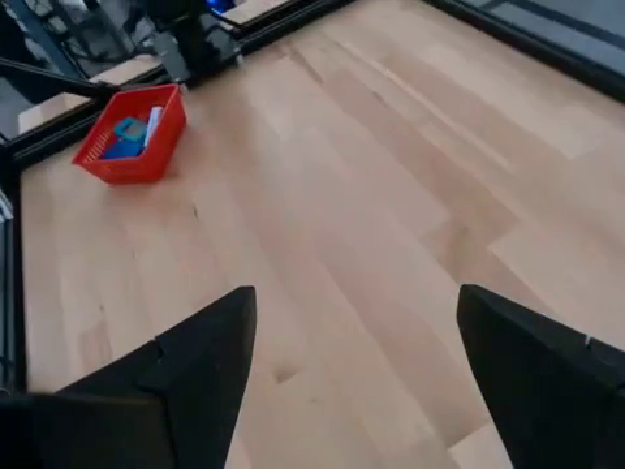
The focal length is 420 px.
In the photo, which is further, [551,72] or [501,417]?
[551,72]

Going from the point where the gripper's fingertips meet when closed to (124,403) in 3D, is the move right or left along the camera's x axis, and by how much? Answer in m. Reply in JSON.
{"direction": "left", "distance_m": 0.036}

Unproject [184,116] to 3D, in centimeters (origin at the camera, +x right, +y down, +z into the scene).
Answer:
(-19.3, -17.8, 64.2)

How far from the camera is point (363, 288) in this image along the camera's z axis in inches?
16.32

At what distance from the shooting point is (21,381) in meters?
0.449

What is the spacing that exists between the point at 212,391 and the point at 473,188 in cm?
42.9

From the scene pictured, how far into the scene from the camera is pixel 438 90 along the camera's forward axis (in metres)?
0.560

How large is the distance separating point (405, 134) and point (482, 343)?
46.5 cm

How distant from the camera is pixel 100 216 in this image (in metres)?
0.577

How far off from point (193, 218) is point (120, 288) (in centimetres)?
11.7

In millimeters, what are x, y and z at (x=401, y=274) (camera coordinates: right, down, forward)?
(88, 39, 414)

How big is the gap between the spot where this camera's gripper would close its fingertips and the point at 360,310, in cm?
30.0

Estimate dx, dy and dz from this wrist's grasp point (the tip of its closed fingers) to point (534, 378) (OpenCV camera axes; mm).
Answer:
(26, 7, -35)

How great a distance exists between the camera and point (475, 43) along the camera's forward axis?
597mm

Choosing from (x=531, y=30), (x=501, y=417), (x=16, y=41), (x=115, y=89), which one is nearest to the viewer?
(x=501, y=417)

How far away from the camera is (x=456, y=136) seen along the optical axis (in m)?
0.503

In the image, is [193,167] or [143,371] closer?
[143,371]

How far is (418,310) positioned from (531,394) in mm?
321

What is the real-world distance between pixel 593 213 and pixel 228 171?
16.62 inches

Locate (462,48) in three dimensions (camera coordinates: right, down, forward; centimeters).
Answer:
(21.6, -26.6, 59.8)

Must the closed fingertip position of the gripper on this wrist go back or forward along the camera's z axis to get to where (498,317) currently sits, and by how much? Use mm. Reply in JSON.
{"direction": "back", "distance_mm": 24}

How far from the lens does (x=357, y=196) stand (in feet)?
1.594

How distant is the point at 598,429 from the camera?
5.9 centimetres

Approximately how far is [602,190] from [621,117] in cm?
11.1

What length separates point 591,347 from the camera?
0.230 feet

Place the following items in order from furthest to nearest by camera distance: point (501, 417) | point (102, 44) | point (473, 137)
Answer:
1. point (102, 44)
2. point (473, 137)
3. point (501, 417)

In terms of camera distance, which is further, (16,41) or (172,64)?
(16,41)
